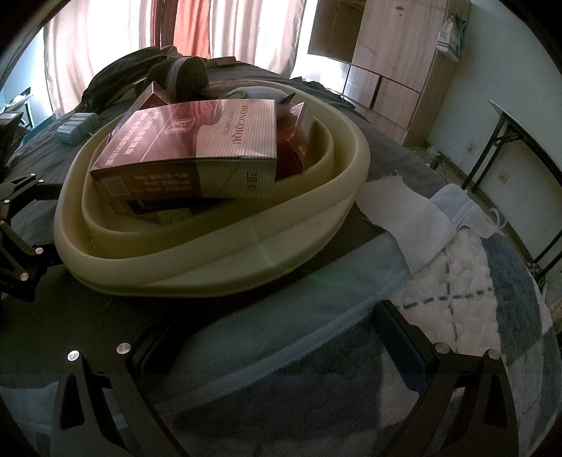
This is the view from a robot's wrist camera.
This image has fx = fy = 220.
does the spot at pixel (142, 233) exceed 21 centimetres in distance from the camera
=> nope
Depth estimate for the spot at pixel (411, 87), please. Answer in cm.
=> roughly 107.7 centimetres
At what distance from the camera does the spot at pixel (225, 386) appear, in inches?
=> roughly 3.3 inches
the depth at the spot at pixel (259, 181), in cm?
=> roughly 8.8 centimetres
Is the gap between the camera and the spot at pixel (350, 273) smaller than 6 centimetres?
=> nope
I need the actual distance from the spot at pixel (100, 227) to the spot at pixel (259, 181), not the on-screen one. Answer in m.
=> roughly 0.097 metres
